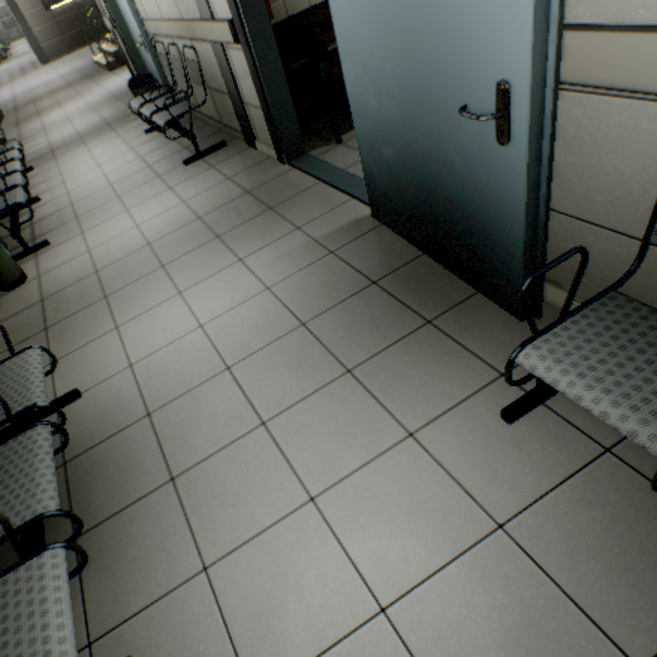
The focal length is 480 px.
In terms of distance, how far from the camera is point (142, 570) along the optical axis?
186 cm

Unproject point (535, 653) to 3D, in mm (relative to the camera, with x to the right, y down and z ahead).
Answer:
(599, 955, 1407)

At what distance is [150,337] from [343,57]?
2.01 metres

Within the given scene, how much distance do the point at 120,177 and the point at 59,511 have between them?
16.3 feet

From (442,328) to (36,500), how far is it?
76.9 inches

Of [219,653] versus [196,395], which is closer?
[219,653]

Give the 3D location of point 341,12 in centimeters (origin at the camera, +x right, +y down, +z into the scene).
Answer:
(5, -159, 253)

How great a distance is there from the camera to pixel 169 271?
12.0ft

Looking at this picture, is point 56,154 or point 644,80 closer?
point 644,80

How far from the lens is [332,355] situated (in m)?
2.53

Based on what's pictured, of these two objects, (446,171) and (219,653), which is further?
(446,171)

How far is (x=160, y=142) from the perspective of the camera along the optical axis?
625 cm

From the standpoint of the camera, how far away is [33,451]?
6.08ft

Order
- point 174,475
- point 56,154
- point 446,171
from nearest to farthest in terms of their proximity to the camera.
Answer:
point 174,475
point 446,171
point 56,154

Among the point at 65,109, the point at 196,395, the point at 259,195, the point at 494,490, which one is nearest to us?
the point at 494,490

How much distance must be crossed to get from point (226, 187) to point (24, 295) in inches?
81.0

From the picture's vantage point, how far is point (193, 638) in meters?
1.62

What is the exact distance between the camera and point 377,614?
156 cm

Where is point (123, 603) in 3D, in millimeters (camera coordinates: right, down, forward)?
(-813, 1090, 1769)

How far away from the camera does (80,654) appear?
5.44 ft

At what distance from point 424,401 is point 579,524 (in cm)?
75

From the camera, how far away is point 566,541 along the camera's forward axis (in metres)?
1.62

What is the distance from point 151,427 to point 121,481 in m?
0.32
